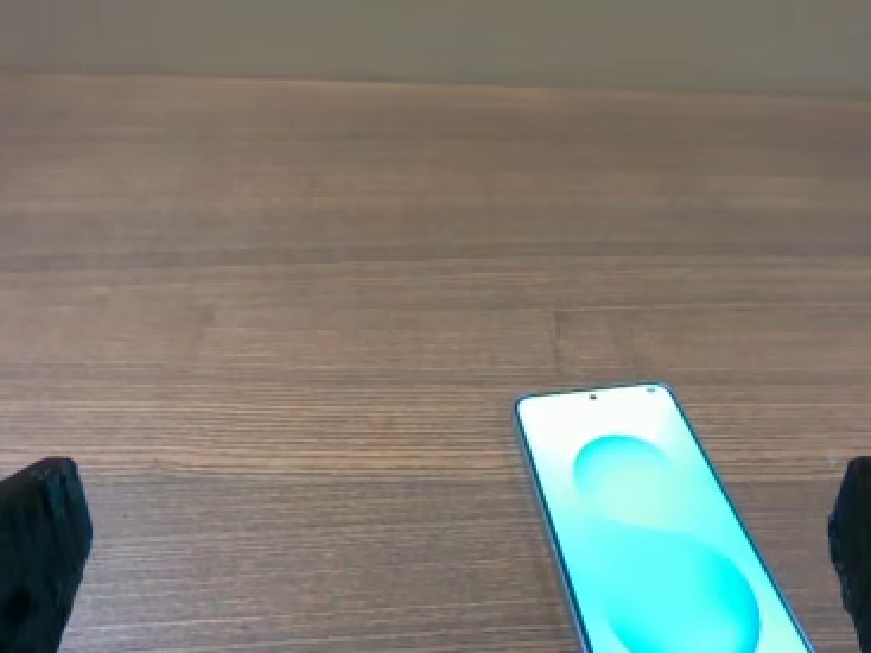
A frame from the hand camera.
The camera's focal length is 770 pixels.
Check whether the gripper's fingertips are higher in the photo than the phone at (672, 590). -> Yes
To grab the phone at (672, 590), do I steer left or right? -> Right
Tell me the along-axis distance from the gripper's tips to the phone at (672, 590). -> ~0.102 meters
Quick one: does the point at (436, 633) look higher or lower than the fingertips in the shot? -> Lower
